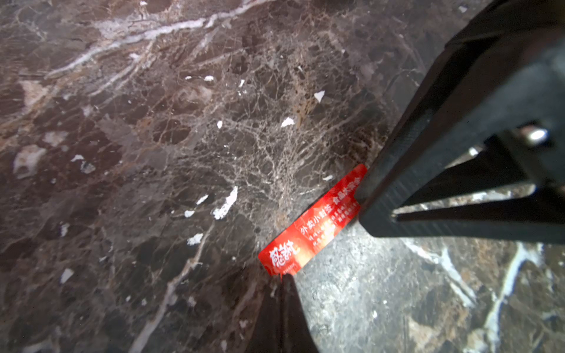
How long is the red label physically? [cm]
My estimate is 6.4 cm.
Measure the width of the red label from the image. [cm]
roughly 2.1 cm
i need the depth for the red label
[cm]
Around 11.0 cm.
